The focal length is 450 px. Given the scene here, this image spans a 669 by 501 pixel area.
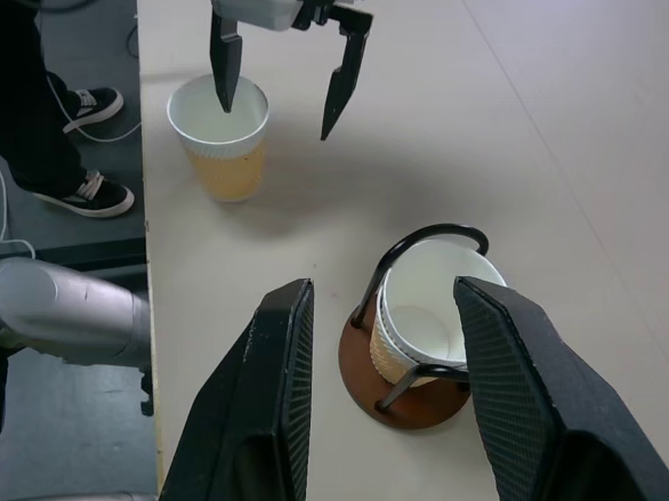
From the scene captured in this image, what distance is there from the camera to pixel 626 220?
0.42 m

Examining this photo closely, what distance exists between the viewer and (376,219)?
39.4cm

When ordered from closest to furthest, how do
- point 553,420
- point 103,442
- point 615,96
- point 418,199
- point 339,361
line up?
point 553,420
point 339,361
point 418,199
point 615,96
point 103,442

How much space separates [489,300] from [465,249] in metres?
0.18

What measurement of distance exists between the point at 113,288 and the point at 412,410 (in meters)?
0.33

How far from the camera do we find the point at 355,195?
15.83 inches

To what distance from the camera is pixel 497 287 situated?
92 mm

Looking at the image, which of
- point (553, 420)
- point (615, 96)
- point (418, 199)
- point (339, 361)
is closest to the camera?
point (553, 420)

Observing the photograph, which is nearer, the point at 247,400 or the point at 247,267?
the point at 247,400

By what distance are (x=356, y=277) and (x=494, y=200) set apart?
155mm

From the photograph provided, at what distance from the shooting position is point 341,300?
357 millimetres

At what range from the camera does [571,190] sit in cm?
43.1

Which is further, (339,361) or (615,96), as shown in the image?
(615,96)

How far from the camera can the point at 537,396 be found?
0.06 m

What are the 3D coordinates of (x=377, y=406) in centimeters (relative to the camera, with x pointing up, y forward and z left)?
(-10.8, 31.1, -2.9)

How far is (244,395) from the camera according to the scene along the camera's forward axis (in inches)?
2.52

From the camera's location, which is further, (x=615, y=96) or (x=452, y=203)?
(x=615, y=96)

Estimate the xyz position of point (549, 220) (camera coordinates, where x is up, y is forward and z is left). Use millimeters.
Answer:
(27, 411, -198)

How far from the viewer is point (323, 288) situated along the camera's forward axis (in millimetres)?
361

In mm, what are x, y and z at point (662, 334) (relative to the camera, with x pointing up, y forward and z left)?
(-70, 370, -272)

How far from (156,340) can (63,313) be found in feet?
0.45

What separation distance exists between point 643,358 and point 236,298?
0.33 meters

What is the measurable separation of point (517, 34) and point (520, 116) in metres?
0.14
